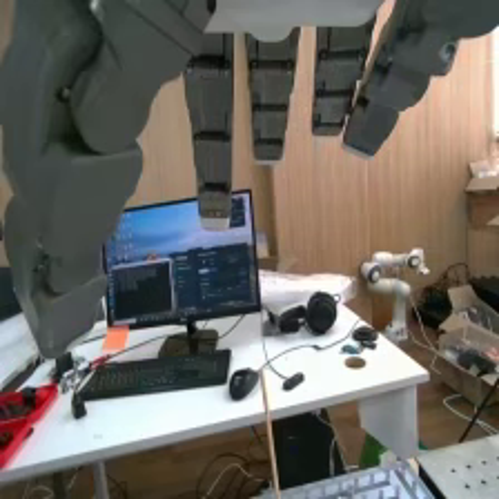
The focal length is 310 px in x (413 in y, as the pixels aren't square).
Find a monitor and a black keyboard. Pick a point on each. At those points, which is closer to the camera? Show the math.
Monitor: at (161, 268), depth ≈ 107.5 cm
Black keyboard: at (206, 370), depth ≈ 90.6 cm
Compare the depths: 90.6 < 107.5
Closer: black keyboard
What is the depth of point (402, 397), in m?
0.785
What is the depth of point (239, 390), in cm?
78.6
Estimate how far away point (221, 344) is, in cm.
108.8
